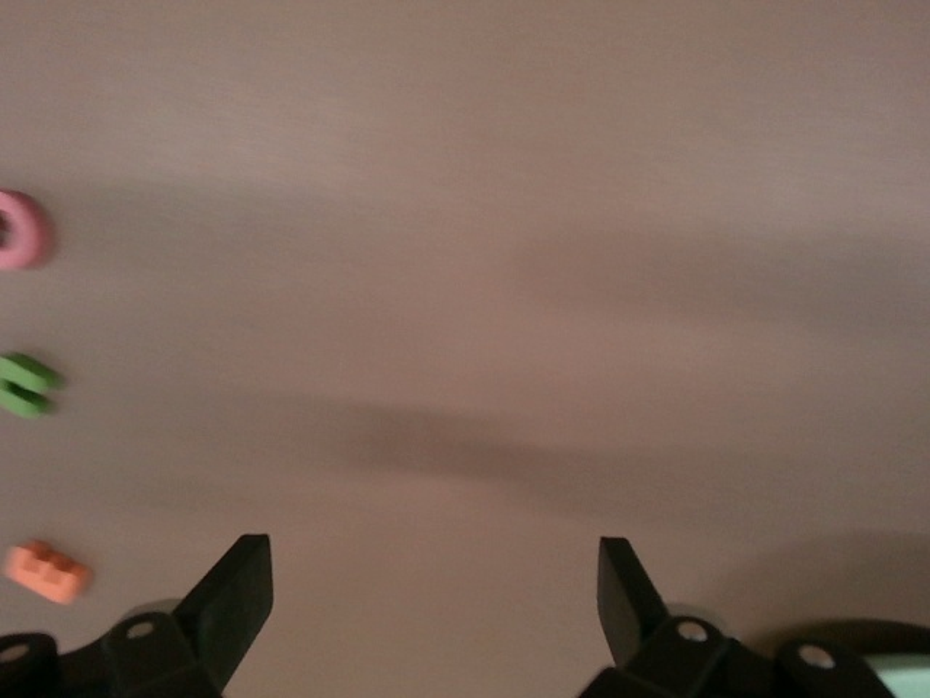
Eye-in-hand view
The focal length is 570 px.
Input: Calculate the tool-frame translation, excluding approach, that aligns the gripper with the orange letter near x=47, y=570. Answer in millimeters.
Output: Move 196 millimeters left and 52 millimeters down.
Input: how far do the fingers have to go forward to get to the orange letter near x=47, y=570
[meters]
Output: I'd say 0.104 meters.
